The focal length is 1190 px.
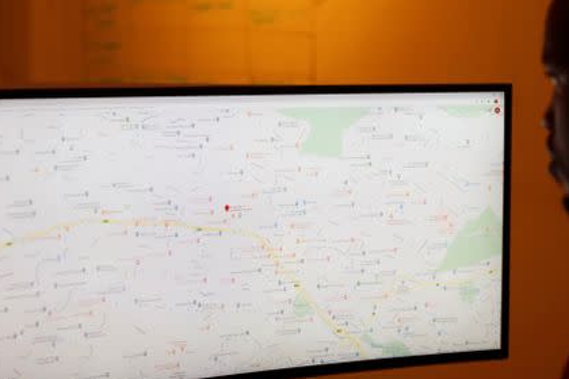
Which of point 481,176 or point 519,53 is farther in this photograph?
point 519,53

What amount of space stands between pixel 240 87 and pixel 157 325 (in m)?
0.31

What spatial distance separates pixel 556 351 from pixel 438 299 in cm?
120

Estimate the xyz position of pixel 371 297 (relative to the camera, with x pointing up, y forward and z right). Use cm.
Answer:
(-14, 152, 11)

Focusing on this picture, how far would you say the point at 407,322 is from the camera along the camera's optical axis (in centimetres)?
154

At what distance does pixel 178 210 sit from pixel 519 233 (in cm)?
144

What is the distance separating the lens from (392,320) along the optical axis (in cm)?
154

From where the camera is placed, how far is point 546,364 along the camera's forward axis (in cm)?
268

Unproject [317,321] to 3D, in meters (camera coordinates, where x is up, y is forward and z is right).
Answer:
(-0.17, 1.50, 0.04)

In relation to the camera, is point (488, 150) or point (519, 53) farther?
point (519, 53)

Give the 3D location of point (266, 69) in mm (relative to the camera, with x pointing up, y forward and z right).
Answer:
(339, 3393, -51)

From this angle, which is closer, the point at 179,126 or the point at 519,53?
the point at 179,126

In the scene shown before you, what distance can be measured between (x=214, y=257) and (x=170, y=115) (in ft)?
0.59

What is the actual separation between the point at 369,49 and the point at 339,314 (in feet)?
5.41

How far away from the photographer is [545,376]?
2674mm

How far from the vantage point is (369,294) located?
4.99 ft

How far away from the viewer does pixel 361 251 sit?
1.51 metres

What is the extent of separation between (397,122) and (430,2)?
1459 millimetres

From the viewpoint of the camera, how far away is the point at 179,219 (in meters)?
1.44

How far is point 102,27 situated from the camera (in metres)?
4.01

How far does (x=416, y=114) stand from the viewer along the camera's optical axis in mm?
1523
